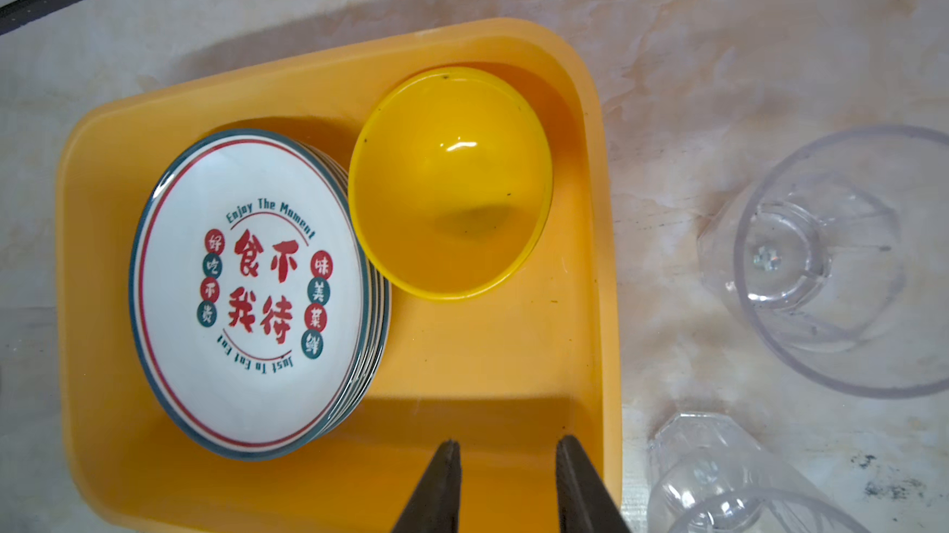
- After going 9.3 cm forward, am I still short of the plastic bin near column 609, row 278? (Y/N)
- N
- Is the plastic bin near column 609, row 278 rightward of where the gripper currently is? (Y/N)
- Y
